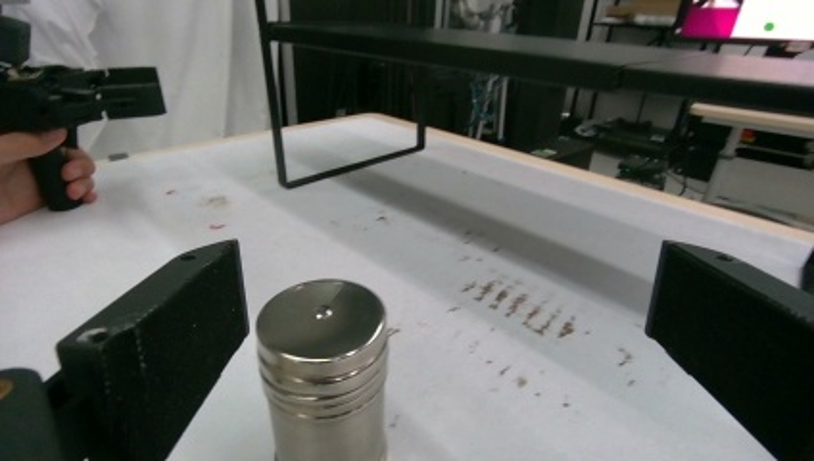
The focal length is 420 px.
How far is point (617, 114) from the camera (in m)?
3.043
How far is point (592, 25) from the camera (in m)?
2.725
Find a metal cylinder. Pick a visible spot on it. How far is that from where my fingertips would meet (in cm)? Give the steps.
Where the fingertips would meet: pixel (439, 253), depth ≈ 11.2 cm
Metal cylinder: pixel (321, 331), depth ≈ 12.5 cm
Ahead = object depth - fingertip depth = 12.5 - 11.2 = 1.3 cm
Right of the fingertips ≈ -3.4 cm
Down from the fingertips ≈ 2.4 cm
Distance = √(ahead² + right² + down²) = √(1.3² + (-3.4)² + 2.4²) = 4.4 cm
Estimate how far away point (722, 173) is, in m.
1.400
